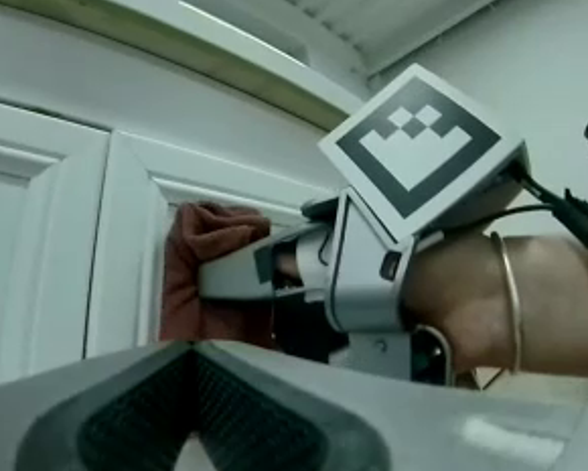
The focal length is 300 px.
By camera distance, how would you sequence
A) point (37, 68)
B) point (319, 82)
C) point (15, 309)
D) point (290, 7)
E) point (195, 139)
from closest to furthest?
point (15, 309) → point (37, 68) → point (195, 139) → point (319, 82) → point (290, 7)

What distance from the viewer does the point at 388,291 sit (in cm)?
12.7

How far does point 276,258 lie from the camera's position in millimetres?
170

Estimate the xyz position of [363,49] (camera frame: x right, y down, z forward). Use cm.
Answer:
(79.6, -178.7, 282.2)

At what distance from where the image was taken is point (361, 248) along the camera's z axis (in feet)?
0.445

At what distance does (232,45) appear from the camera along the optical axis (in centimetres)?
26.6

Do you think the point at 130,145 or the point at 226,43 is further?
the point at 226,43

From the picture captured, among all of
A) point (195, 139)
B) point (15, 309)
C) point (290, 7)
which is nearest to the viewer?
point (15, 309)

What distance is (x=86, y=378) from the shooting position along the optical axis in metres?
0.070

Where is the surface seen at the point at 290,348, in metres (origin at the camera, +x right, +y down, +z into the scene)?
(0.000, 0.071, 0.196)

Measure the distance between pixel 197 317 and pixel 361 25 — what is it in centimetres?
311.3

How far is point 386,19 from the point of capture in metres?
2.470

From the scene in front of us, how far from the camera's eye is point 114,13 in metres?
0.182

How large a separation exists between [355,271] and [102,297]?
0.506 ft

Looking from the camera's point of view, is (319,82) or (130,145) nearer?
(130,145)

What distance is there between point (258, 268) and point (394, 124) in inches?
3.93

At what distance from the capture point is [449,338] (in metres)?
0.140

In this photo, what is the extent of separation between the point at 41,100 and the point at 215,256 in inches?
6.85

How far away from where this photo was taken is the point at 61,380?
2.59 inches

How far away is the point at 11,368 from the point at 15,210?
0.335 ft

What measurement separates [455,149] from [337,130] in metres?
0.054

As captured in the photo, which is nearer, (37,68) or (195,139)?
(37,68)

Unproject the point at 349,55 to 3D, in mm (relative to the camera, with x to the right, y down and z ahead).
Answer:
(620, -1662, 2718)
